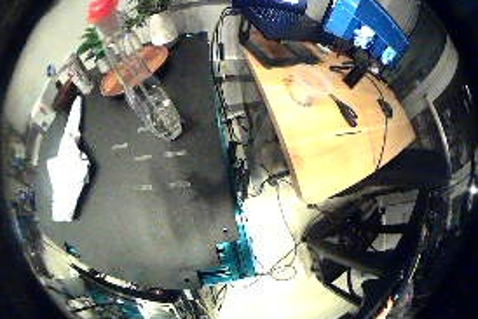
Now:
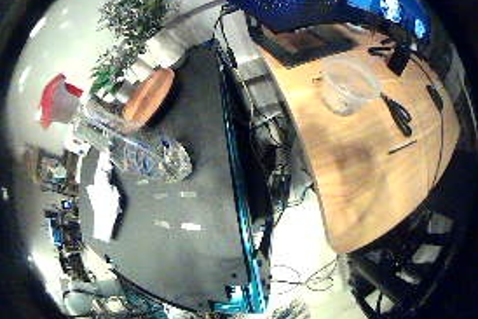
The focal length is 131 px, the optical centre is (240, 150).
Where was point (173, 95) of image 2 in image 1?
[162, 70]
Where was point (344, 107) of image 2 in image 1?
[305, 100]
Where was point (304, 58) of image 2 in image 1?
[278, 64]
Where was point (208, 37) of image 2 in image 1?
[199, 30]
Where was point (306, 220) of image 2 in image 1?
[264, 211]
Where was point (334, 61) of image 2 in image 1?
[301, 69]
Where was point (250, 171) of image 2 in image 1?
hidden
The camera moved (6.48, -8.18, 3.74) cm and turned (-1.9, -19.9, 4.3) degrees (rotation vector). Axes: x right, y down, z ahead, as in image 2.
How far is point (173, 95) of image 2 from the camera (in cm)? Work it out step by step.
In image 1: (162, 70)
Lens distortion: too large to triangulate
Depth by eye ~ 35.9 cm
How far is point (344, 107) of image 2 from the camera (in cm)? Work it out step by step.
In image 1: (305, 100)
Lens distortion: too large to triangulate
Depth by eye ~ 19.4 cm
